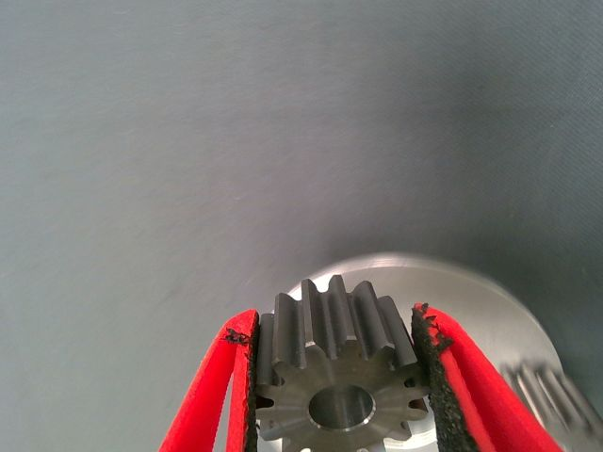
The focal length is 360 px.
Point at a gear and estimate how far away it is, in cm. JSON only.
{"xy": [334, 372], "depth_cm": 7.9}
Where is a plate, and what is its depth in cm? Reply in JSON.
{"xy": [470, 293], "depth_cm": 14.5}
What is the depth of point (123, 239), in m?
0.164
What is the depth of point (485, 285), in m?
0.144
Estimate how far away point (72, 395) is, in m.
0.194
